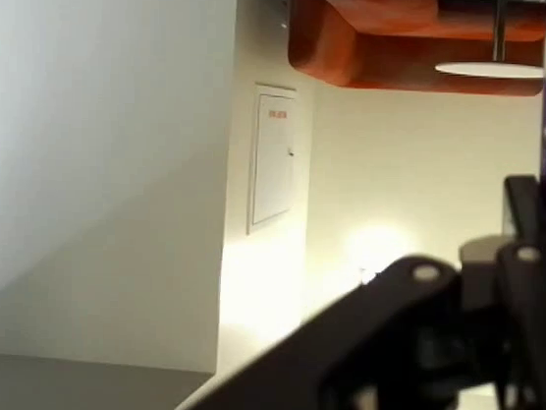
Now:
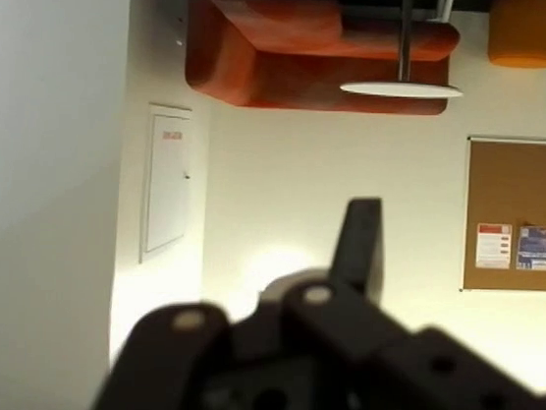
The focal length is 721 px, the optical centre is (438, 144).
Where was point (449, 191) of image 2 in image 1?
hidden
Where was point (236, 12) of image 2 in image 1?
out of view
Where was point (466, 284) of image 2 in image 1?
out of view
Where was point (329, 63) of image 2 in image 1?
[426, 44]
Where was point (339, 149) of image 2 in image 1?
[435, 129]
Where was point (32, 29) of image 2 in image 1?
[151, 14]
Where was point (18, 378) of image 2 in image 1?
[138, 336]
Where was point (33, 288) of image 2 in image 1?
[152, 254]
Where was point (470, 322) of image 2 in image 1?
out of view
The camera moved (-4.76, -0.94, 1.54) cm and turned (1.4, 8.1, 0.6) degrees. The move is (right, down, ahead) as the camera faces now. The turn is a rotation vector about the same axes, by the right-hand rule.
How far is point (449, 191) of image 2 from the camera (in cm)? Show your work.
In image 1: hidden, so can't triangulate
Depth ≈ 464.6 cm
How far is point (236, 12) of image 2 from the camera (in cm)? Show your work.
In image 1: out of view, so can't triangulate
Depth ≈ 350.5 cm
